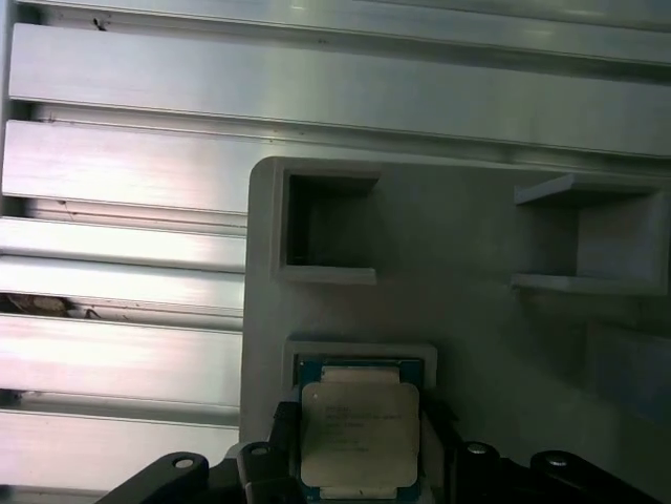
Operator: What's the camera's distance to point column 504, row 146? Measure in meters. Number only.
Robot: 0.175
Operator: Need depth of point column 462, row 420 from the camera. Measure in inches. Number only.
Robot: 6.6
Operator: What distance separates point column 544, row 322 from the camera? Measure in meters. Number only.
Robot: 0.169
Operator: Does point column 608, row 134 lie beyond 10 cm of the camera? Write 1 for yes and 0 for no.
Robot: 1
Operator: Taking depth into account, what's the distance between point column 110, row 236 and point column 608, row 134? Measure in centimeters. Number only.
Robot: 21.4
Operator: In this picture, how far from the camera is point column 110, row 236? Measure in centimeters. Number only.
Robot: 17.1
